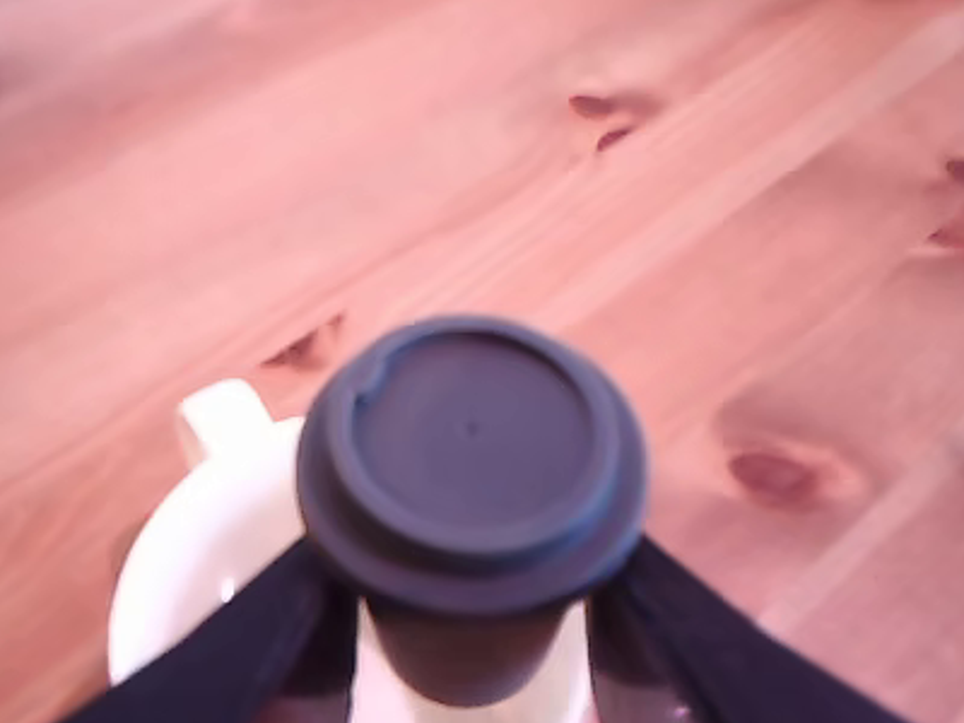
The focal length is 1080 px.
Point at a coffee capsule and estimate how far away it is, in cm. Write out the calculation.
Position in the image: (471, 463)
Opposite edges: (297, 467), (647, 467)
Apparent size = 647 − 297 = 350 px
Actual size ≈ 3.5 cm
Depth = focal length × actual size ÷ apparent size = 1080 × 3.5 ÷ 350 = 10.8 cm
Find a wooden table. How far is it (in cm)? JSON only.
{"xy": [798, 68], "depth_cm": 40.5}
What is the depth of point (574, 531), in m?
0.102
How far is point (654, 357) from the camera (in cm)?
32.0
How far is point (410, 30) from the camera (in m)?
0.404
